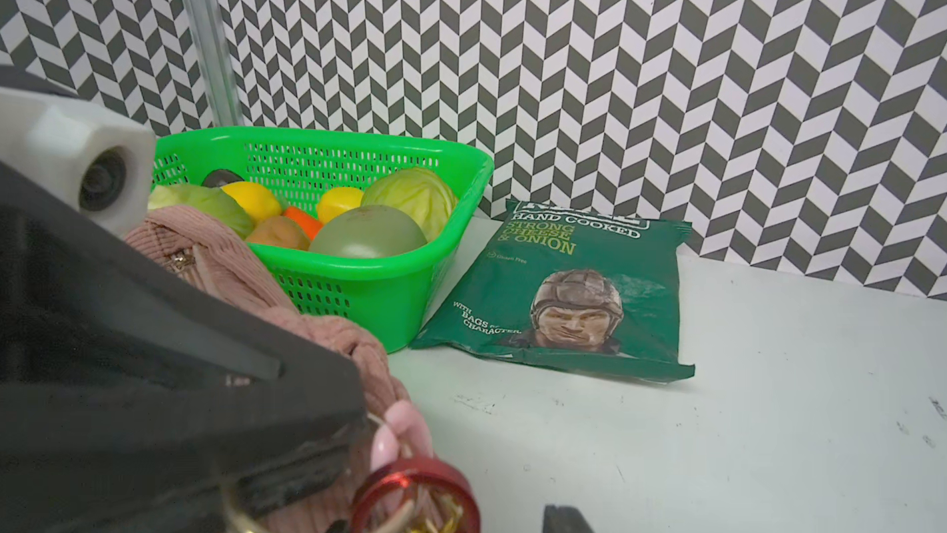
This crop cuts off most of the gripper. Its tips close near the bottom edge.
Centering the tool tip on the dark green crisp packet at column 565, row 299 calls for a sideways translation of 109 mm to the right.
Looking down the gripper's axis, the fingertips are behind the dark green crisp packet at column 565, row 299 by 242 mm.
